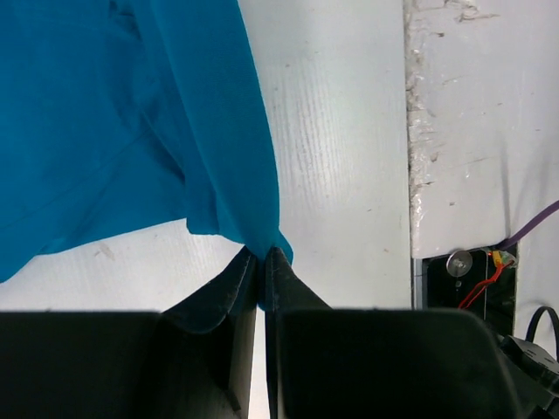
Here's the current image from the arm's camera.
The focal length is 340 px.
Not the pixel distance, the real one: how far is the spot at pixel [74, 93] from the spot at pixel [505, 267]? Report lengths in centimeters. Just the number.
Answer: 42.9
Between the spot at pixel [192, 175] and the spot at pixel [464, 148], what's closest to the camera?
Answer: spot at pixel [192, 175]
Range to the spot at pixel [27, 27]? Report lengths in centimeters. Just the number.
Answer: 24.4
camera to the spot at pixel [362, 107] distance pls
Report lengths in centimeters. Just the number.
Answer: 30.3
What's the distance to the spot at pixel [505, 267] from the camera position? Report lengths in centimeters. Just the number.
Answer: 35.1
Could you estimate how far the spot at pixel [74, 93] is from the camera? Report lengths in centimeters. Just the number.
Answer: 25.8
